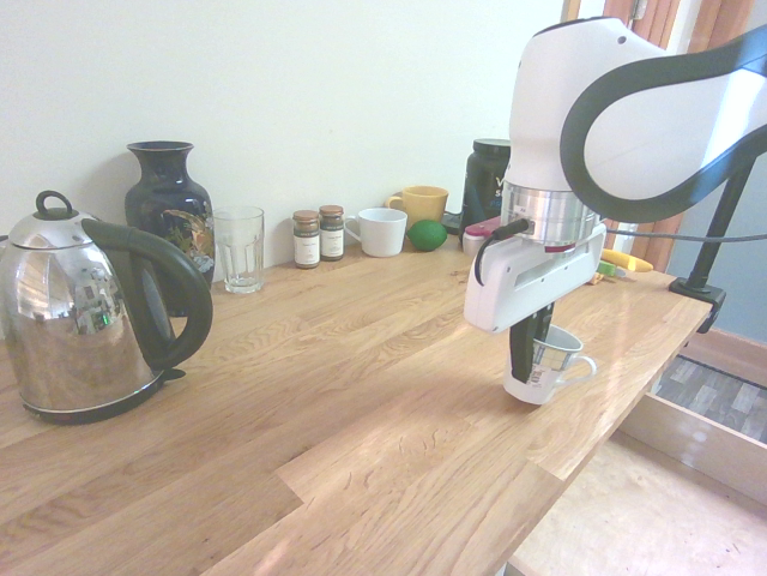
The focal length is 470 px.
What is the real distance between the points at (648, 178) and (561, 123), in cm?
12.2
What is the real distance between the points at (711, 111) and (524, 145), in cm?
16.3
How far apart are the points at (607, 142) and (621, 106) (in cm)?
2.1
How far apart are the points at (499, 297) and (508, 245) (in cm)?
4.8
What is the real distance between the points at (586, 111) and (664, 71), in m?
0.045
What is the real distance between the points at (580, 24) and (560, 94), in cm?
5.0
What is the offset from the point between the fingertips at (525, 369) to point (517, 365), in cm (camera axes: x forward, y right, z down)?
-0.5, -1.1, -0.5
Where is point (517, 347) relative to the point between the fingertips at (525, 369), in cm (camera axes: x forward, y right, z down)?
-2.0, -1.5, -2.7
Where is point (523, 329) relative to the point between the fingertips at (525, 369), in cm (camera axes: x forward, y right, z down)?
-4.0, -1.5, -4.9
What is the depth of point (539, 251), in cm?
43.3
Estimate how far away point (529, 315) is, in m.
0.475
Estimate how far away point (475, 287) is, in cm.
42.2
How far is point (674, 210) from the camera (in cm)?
29.3
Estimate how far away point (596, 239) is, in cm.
50.4
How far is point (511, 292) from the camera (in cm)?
42.3
